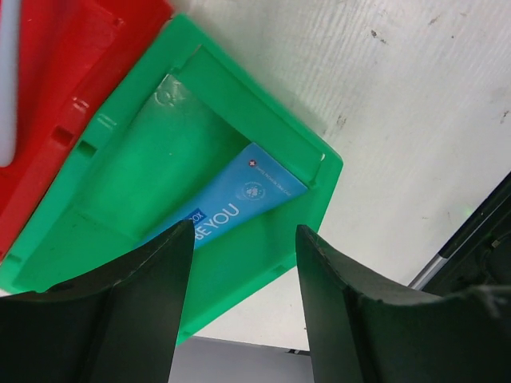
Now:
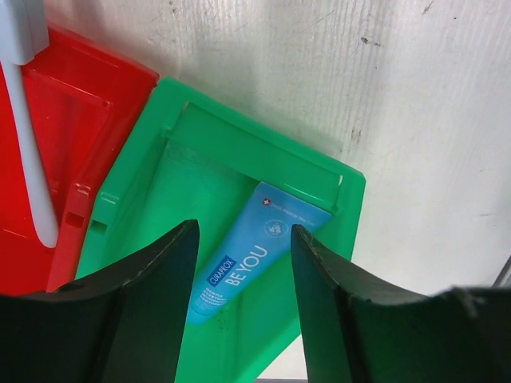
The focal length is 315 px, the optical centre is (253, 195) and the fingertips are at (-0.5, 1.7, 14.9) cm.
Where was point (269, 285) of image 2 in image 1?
[232, 244]
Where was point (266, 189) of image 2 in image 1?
[255, 151]
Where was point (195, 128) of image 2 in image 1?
[202, 73]
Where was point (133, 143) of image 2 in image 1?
[140, 71]
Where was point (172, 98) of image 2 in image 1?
[185, 36]
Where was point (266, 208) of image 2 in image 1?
[249, 169]
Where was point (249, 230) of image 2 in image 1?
[227, 187]
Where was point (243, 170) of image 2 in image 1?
[239, 127]
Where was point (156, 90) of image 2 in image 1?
[170, 23]
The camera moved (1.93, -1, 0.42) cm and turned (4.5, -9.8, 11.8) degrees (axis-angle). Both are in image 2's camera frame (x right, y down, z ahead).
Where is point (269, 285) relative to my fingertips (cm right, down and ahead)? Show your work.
Same point in image 1: (232, 244)
Lens distortion: small
Without the rotation = (232, 244) rotated by (-4.5, 9.8, -11.8) degrees = (299, 268)
Shift in x = 299 - 269 = 30 px
Pixels from centre = 299 - 253 = 46 px
Depth = (focal length * move right - pixels from centre * move ahead) / shift = (315 * 1.93 - 46 * 0.42) / 30 = (607.95 - 19.32) / 30 = 588.63 / 30 = 19.6 cm
Right of the camera = (x - centre x) * depth / focal length = (269 - 253) * 19.6 / 315 = 1.0 cm
Down from the camera = (y - centre y) * depth / focal length = (285 - 195) * 19.6 / 315 = 5.6 cm
From the fingertips = (right, down, depth) - fingertips = (1.0, 5.6, 19.6) - (-0.5, 1.7, 14.9) = (1.5, 3.9, 4.7) cm
Between the fingers? no
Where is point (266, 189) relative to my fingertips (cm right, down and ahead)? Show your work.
Same point in image 1: (255, 151)
Lens distortion: small
Without the rotation = (255, 151) rotated by (-4.5, 9.8, -11.8) degrees = (302, 170)
Shift in x = 302 - 266 = 36 px
Pixels from centre = 302 - 253 = 49 px
Depth = (focal length * move right - pixels from centre * move ahead) / shift = (315 * 1.93 - 49 * 0.42) / 36 = (607.95 - 20.58) / 36 = 587.37 / 36 = 16.3 cm
Right of the camera = (x - centre x) * depth / focal length = (266 - 253) * 16.3 / 315 = 0.7 cm
Down from the camera = (y - centre y) * depth / focal length = (189 - 195) * 16.3 / 315 = -0.3 cm
From the fingertips = (right, down, depth) - fingertips = (0.7, -0.3, 16.3) - (-0.5, 1.7, 14.9) = (1.2, -2.0, 1.4) cm
Between the fingers? no
